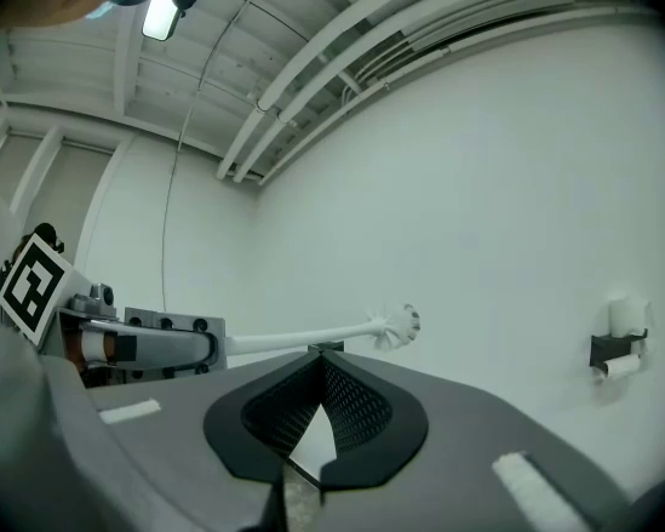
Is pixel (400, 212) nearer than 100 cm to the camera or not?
Yes
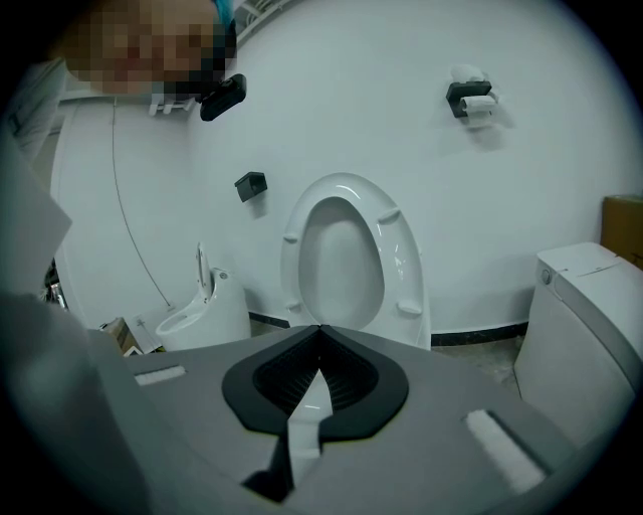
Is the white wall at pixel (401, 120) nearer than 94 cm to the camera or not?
Yes
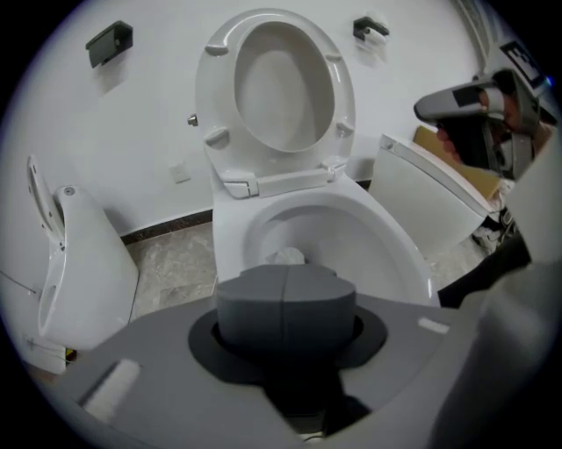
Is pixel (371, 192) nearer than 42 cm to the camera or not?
No
